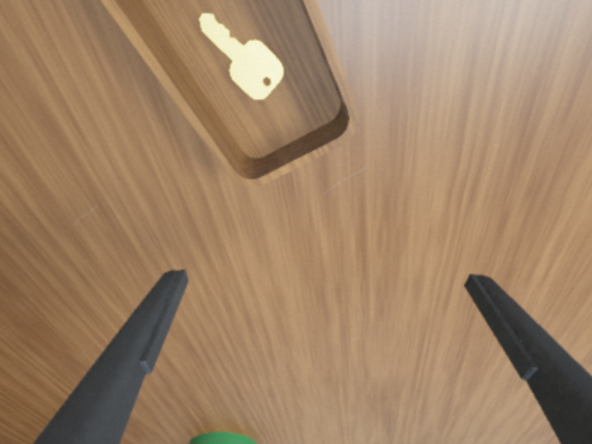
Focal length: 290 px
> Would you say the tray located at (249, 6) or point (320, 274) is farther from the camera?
Point (320, 274).
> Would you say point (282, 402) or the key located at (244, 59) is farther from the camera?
Point (282, 402).
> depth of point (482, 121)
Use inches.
6 inches.
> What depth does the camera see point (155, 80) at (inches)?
5 inches.
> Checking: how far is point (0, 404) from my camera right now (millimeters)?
306 millimeters.
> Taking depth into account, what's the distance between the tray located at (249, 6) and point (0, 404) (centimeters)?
45 centimeters.
